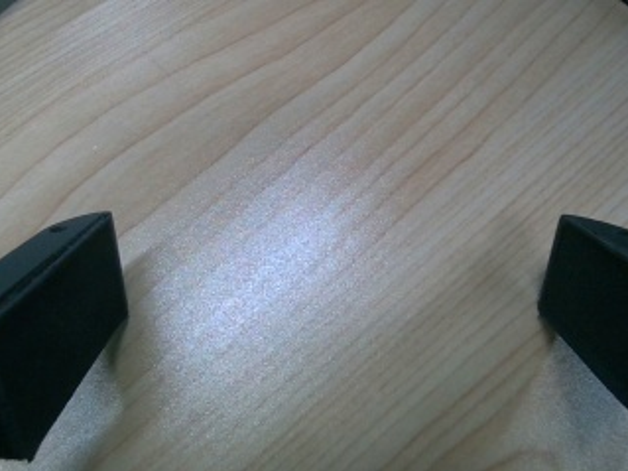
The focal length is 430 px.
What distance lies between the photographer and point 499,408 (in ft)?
0.296

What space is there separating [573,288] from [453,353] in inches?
1.09

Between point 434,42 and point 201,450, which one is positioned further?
point 434,42

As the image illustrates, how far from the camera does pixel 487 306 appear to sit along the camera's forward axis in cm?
9.9

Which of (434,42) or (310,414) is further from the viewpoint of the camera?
(434,42)

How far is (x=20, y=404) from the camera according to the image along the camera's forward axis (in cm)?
5.5

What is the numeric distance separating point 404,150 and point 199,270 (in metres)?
0.061

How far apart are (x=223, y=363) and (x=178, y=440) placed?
0.67 inches

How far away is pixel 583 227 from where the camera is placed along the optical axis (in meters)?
0.078

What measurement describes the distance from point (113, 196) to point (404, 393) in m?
0.083

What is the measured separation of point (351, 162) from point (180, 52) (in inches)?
2.42

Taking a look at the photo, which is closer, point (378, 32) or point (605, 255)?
point (605, 255)

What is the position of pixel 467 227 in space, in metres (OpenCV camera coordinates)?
(0.038, -0.002, 0.106)

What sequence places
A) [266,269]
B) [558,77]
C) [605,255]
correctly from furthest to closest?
[558,77], [266,269], [605,255]

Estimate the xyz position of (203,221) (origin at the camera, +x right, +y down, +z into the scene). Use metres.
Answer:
(-0.027, -0.003, 0.104)

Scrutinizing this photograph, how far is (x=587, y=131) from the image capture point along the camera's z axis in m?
0.118

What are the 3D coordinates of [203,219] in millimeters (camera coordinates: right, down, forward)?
(-27, -4, 104)

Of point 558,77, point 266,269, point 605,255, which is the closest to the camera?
point 605,255

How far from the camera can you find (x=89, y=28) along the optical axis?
0.416 feet

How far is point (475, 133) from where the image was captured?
0.384 ft

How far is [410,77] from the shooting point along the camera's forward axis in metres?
0.124

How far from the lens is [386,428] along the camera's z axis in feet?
0.288

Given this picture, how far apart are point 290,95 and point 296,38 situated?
2.2 centimetres
